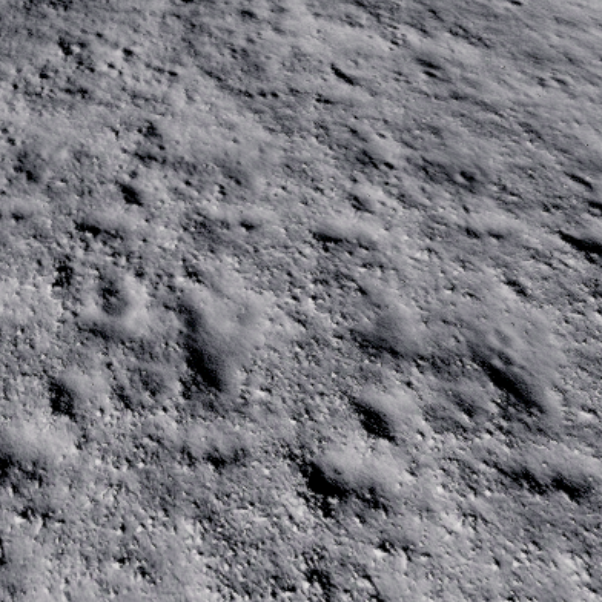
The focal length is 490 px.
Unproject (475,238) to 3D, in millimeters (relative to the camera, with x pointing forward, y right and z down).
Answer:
(8491, 2793, -1005)

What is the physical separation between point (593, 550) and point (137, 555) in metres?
4.96

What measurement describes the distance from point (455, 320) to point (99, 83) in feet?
31.0

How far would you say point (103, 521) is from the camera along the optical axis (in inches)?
212

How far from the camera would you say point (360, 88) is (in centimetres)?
1124

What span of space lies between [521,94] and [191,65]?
7.41 meters

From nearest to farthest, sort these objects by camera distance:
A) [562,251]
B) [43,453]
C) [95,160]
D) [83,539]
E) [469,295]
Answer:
[83,539], [43,453], [469,295], [562,251], [95,160]

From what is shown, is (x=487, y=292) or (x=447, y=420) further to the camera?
(x=487, y=292)

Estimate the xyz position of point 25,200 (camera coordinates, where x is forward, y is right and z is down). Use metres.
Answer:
(8.59, -5.11, -1.85)

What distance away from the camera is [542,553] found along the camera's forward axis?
5.57 metres

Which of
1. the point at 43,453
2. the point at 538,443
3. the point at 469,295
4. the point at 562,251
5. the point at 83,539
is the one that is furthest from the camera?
the point at 562,251

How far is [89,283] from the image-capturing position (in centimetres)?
749

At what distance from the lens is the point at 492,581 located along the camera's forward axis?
5.36 m

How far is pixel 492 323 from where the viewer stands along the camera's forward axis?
7448 millimetres

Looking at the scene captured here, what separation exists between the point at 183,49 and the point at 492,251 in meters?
8.93

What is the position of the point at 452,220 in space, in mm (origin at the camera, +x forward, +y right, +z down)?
(8741, 2499, -1353)

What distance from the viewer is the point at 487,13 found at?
13631 mm

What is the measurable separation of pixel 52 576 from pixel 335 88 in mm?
10480

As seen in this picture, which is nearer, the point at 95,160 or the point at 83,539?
the point at 83,539

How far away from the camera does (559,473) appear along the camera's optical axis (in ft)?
20.1

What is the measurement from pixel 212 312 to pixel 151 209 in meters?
2.61

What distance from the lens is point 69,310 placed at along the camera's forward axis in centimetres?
714

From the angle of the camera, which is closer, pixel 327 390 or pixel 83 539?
pixel 83 539
